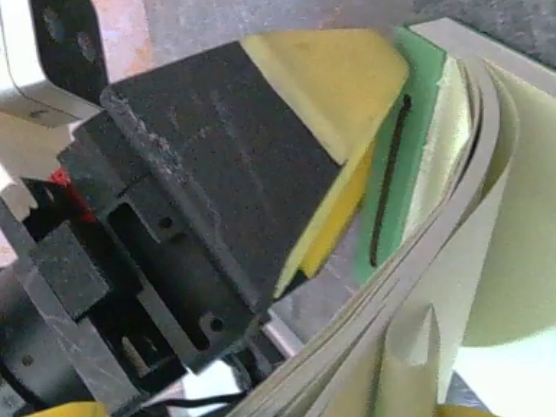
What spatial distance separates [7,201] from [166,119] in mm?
43

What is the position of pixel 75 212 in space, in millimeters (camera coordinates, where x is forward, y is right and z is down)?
(142, -51, 1)

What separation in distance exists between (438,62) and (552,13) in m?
0.026

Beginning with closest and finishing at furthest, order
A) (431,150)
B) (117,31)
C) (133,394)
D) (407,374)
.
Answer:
(407,374)
(133,394)
(431,150)
(117,31)

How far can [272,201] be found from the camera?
0.119 m

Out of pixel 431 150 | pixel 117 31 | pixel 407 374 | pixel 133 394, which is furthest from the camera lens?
pixel 117 31

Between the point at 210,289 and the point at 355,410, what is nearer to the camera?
the point at 355,410

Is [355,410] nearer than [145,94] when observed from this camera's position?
Yes

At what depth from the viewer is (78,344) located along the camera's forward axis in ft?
0.392

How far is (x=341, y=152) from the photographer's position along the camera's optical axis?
0.118 meters

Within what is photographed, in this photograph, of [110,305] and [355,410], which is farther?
[110,305]

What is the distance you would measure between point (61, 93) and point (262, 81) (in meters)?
0.070

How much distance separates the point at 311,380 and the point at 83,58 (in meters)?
0.136

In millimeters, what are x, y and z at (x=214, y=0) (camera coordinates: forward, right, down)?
(289, -33, -106)

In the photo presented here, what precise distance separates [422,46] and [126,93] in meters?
0.072

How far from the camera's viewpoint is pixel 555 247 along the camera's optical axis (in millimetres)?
138

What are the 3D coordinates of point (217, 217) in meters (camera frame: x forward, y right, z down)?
(0.121, -0.013, 0.002)

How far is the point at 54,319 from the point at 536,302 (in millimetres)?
120

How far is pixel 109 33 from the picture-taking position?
0.495 metres

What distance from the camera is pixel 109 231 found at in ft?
0.427

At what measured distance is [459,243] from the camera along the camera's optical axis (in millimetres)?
104

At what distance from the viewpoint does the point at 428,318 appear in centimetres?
9.3

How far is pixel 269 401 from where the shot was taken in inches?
3.18
